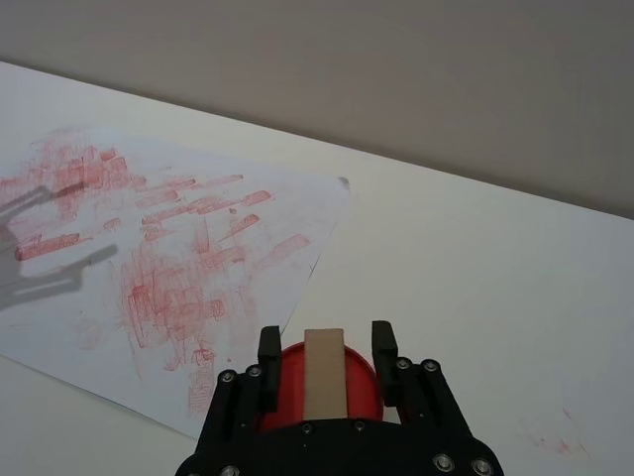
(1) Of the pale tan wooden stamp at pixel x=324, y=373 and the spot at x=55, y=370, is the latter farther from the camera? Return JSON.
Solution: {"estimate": true}
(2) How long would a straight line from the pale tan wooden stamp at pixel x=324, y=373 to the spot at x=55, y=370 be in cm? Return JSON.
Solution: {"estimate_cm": 16.5}
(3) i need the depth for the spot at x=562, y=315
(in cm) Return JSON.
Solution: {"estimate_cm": 22.5}
